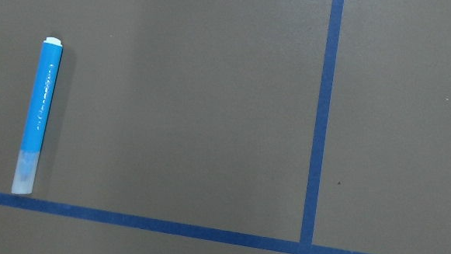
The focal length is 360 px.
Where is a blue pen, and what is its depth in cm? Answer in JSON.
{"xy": [50, 57], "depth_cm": 31.2}
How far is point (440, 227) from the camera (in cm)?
29.4
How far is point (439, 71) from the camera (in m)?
0.309
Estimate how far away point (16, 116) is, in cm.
31.6
